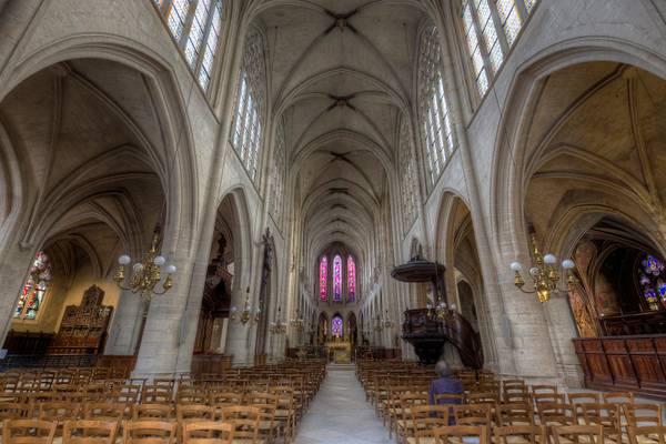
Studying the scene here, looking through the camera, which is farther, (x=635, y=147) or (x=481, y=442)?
(x=635, y=147)

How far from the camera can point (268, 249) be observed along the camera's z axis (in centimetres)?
1592

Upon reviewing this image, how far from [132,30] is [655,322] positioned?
87.8 feet

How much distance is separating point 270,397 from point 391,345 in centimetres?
2196

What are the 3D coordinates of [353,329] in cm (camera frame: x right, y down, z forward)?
(300, 1566, 4528)

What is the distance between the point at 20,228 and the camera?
11227mm

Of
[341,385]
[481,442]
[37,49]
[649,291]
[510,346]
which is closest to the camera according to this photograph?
[481,442]

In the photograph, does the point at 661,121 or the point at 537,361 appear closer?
the point at 537,361

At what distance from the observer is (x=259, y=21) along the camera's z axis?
628 inches

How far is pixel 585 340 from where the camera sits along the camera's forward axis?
11.3 meters

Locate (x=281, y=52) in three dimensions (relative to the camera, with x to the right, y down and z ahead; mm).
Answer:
(-2969, -9737, 17812)

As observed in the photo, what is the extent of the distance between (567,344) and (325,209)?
90.6 ft

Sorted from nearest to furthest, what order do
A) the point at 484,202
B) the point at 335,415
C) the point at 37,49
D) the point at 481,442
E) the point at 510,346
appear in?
1. the point at 481,442
2. the point at 37,49
3. the point at 335,415
4. the point at 510,346
5. the point at 484,202

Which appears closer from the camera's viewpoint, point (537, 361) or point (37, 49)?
point (37, 49)

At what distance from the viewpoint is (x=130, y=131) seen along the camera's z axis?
33.3ft

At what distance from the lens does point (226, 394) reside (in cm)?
403

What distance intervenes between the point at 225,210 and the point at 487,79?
41.0ft

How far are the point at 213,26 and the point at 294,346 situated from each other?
2404 centimetres

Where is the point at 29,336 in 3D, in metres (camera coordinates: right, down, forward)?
(-17.48, 6.61, 17.83)

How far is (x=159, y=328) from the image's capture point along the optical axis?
313 inches

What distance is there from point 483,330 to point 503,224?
11.7 m

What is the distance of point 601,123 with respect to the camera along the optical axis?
961cm

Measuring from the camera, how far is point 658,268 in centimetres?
1872
